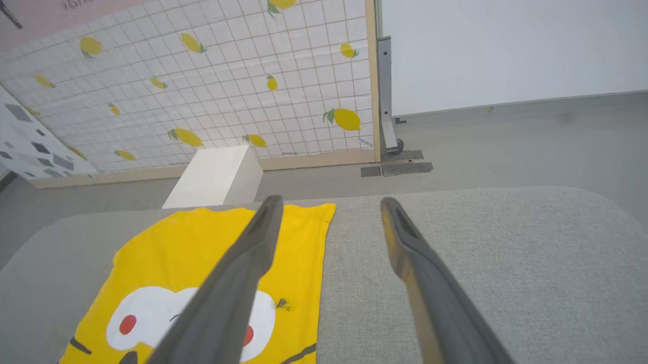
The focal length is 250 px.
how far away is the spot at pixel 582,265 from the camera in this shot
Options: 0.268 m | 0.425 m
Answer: 0.268 m
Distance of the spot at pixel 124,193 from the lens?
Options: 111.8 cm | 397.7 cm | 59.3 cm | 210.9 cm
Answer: 111.8 cm
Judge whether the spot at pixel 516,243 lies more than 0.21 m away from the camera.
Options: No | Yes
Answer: Yes
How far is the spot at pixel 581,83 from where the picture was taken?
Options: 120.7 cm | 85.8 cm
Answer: 85.8 cm
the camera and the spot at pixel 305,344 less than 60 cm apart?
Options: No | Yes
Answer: Yes
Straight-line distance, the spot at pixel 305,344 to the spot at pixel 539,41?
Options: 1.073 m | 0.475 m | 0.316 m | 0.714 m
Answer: 1.073 m
